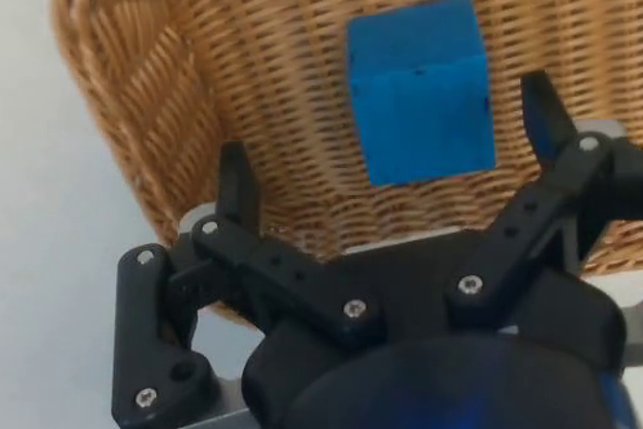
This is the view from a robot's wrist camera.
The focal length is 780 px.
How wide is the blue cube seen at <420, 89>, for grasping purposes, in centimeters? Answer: Roughly 5 centimeters
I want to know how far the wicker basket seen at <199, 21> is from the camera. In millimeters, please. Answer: Roughly 329 millimeters
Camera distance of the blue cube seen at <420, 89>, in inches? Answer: Roughly 11 inches
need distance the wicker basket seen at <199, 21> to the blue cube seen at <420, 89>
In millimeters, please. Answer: Roughly 102 millimeters
